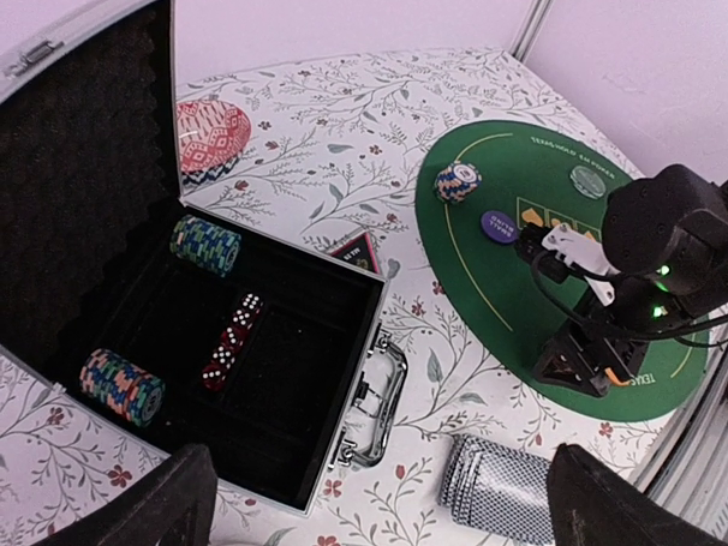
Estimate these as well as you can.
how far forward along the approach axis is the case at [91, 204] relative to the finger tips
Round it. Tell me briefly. Estimated 16cm.
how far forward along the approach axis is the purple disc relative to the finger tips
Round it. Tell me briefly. Estimated 37cm.
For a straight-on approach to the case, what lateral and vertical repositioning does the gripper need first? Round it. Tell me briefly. It needs 19cm to the left and 3cm up.
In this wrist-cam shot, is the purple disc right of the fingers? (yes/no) Yes
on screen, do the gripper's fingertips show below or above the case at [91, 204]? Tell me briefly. The gripper's fingertips appear below the case at [91, 204] in the photo.
